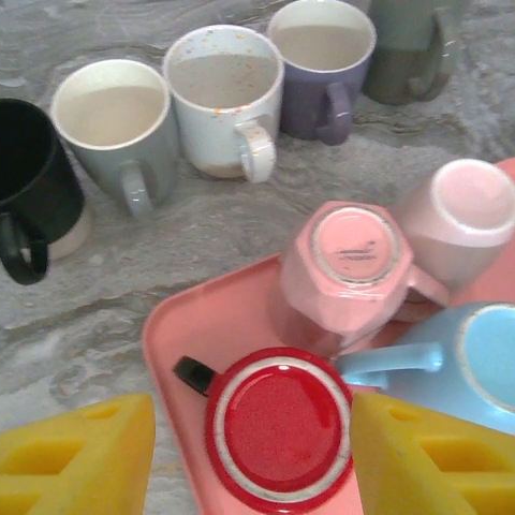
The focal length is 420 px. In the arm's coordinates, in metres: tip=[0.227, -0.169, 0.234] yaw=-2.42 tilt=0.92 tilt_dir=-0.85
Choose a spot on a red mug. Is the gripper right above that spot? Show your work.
Red mug: at (278, 408)
Where the gripper would land: (253, 447)
Error right in the picture ≈ 0.014 m
Error up in the picture ≈ 0.019 m
Picture right, in the arm's axes = (cos(yaw), sin(yaw)) = (cos(-2.42), sin(-2.42)) = (-0.751, -0.661)
Picture up, in the arm's axes = (-sin(yaw), cos(yaw)) = (0.661, -0.751)
Move = error right · picture right + error up · picture up = 0.014 · (-0.751, -0.661) + 0.019 · (0.661, -0.751) = (0.002, -0.024) m
Goal = tip + move = (0.227, -0.169) + (0.002, -0.024) = (0.229, -0.193) m
Length of the move = √(0.002² + (-0.024)²) = 0.024 m
Lined up (within 0.02 m)? 0.024 ≥ 0.02, so no
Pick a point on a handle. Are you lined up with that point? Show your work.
Handle: at (25, 273)
Where the gripper would land: (253, 447)
Error right in the picture ≈ -0.145 m
Error up in the picture ≈ 0.101 m
Picture right, in the arm's axes = (cos(yaw), sin(yaw)) = (cos(-2.42), sin(-2.42)) = (-0.751, -0.661)
Picture up, in the arm's axes = (-sin(yaw), cos(yaw)) = (0.661, -0.751)
Move = error right · picture right + error up · picture up = -0.145 · (-0.751, -0.661) + 0.101 · (0.661, -0.751) = (0.176, 0.020) m
Goal = tip + move = (0.227, -0.169) + (0.176, 0.020) = (0.403, -0.149) m
Length of the move = √(0.176² + 0.020²) = 0.177 m
Lined up (within 0.02 m)? 0.177 ≥ 0.02, so no
